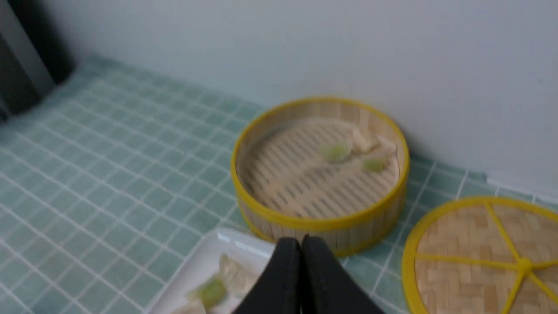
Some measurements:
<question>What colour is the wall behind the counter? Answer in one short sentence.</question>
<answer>The wall is white.</answer>
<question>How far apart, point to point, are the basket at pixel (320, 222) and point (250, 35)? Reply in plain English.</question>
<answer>Around 13.6 in.</answer>
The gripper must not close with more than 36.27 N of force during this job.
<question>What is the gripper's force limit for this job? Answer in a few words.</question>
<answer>36.27 N</answer>
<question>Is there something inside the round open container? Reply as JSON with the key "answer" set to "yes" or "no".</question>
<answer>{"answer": "yes"}</answer>
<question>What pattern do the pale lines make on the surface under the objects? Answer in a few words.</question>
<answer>A grid of square tiles</answer>
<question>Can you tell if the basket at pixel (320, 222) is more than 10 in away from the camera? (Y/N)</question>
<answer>Y</answer>
